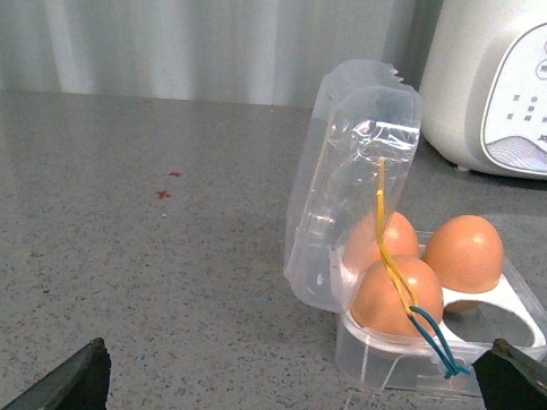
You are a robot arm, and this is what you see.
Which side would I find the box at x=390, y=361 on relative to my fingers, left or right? right
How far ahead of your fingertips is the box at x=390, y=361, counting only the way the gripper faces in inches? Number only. 3.2
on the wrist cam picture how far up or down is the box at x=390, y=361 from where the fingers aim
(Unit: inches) down 3.0
